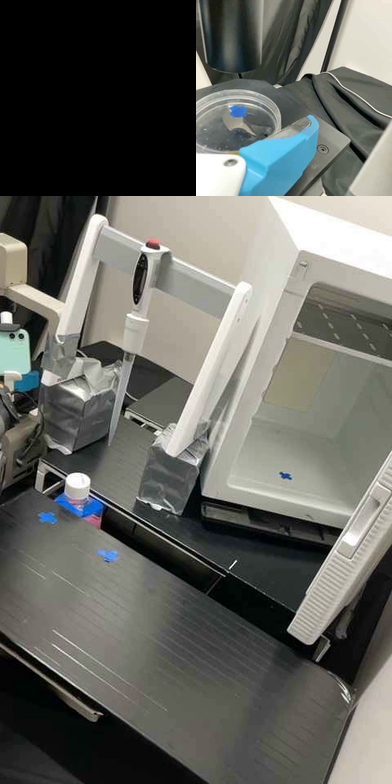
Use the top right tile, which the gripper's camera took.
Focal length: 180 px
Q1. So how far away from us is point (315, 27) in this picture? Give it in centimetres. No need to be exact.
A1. Depth: 115 cm.

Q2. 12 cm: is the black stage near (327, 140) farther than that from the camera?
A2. Yes

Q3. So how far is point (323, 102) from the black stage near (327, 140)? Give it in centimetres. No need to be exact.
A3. Roughly 48 cm in a straight line.

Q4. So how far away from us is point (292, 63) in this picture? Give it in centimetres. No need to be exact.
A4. Depth: 136 cm.

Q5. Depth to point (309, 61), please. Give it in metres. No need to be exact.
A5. The camera is 1.29 m from point (309, 61).

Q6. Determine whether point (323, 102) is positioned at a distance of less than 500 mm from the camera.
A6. No

